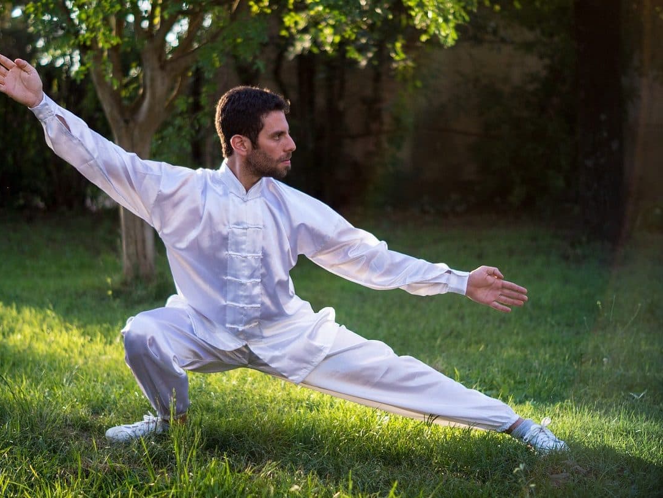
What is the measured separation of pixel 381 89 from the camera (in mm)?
16514

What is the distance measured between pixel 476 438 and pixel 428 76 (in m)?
12.4

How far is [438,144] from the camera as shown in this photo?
1687 cm

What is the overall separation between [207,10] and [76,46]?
133 centimetres

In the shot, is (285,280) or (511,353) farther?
(511,353)

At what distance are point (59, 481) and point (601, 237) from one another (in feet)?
32.1

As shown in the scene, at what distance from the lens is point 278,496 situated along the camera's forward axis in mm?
3515

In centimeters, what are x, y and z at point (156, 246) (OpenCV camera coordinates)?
(-250, -3, 1220)

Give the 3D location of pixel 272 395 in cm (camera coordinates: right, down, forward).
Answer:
(-36, 89, 520)

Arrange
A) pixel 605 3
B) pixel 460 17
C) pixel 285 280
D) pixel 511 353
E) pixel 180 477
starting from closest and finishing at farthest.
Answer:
pixel 180 477, pixel 285 280, pixel 511 353, pixel 460 17, pixel 605 3

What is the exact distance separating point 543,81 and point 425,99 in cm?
219

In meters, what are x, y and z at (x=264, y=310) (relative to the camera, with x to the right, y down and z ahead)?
(-0.33, 0.30, 4.20)

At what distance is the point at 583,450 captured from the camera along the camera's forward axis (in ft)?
13.5

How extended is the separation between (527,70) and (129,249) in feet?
34.2

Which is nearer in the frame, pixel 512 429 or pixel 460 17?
pixel 512 429

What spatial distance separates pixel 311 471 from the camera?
3.84 meters

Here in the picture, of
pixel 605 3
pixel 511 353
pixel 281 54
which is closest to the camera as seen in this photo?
pixel 511 353

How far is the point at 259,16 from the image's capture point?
830 centimetres

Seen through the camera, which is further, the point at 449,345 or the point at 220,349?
the point at 449,345

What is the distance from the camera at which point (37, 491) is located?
3535mm

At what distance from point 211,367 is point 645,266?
7.37 metres

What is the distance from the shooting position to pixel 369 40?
9.76 meters

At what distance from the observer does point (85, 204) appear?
15.4 meters
